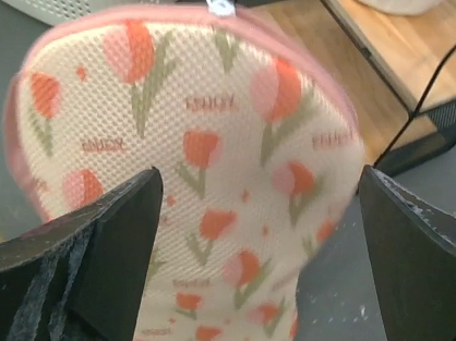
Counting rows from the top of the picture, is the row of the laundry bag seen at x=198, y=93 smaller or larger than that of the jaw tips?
Smaller
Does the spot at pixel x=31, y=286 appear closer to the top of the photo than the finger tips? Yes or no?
No
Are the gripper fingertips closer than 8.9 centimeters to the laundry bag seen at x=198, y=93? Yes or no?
Yes
